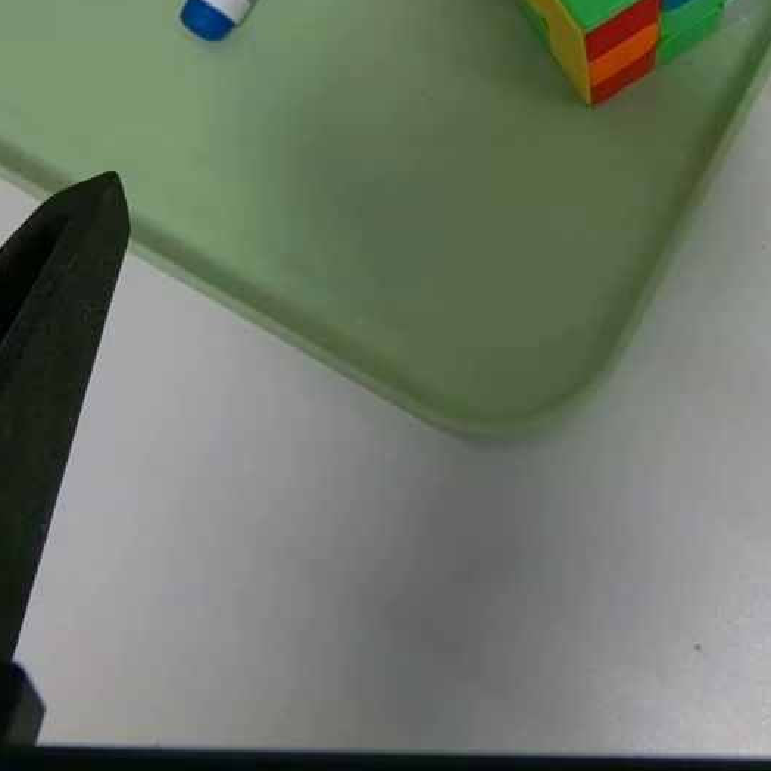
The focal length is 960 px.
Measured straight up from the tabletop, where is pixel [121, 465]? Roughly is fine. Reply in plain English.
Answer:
Its height is 0 centimeters.
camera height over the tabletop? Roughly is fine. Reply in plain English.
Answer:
It's 25 centimeters up.
